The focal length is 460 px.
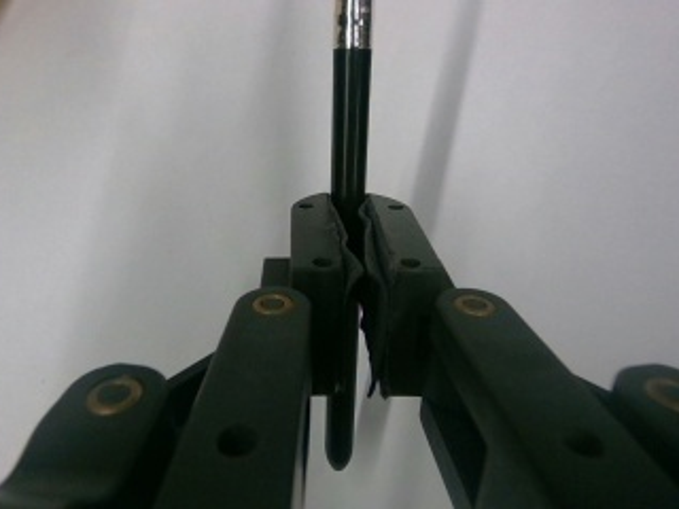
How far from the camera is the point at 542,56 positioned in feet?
0.463

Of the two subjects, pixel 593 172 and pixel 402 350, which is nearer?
pixel 402 350

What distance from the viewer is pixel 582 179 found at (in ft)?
0.457

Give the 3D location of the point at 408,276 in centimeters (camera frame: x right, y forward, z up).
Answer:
(1.2, 7.9, -0.4)

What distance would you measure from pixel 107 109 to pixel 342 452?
128mm

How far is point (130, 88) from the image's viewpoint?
146mm

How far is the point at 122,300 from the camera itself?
0.144 meters

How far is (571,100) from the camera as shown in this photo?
140 millimetres

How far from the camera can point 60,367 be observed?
0.145m

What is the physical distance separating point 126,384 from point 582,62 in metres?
0.149

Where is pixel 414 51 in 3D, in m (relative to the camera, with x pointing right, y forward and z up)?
(0.023, 0.143, 0.062)

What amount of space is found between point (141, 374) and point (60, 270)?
10.7 centimetres

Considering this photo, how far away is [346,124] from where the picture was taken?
0.279 ft

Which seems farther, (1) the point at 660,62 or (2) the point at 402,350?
(1) the point at 660,62

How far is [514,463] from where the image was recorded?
51 millimetres

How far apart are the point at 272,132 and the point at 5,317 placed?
4.23 inches

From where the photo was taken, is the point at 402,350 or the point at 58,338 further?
the point at 58,338
